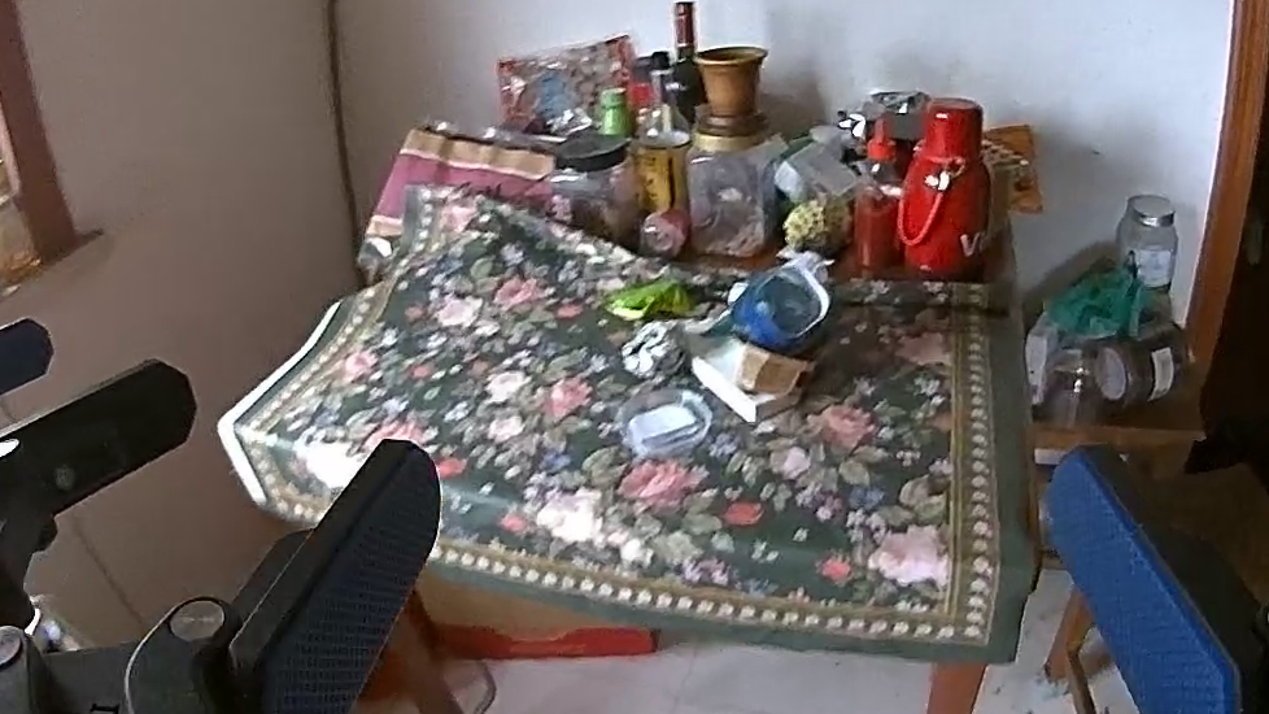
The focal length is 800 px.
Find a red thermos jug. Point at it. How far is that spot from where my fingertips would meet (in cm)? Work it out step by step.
Where the fingertips would meet: at (743, 458), depth ~ 12.9 cm
Red thermos jug: at (945, 208), depth ~ 82.9 cm
Forward = object depth - fingertip depth = 82.9 - 12.9 = 70.0 cm
Right of the fingertips ~ 21.9 cm
Down from the fingertips ~ -6.7 cm
Total distance = sqrt(forward**2 + right**2 + down**2) = sqrt(70.0**2 + 21.9**2 + (-6.7)**2) = 73.7 cm
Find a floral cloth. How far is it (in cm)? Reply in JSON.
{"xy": [859, 518], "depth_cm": 56.3}
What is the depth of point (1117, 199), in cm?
114.0
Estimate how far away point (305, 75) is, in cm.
129.2
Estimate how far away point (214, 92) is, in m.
1.088
